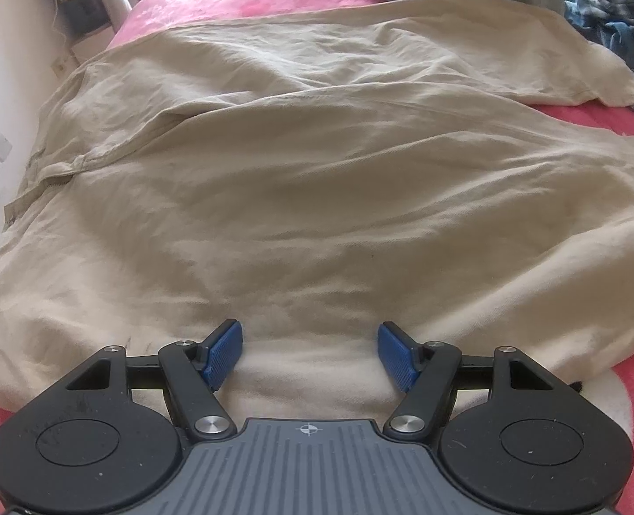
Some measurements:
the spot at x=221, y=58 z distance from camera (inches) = 9.9
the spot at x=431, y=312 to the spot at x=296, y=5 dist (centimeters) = 46.1
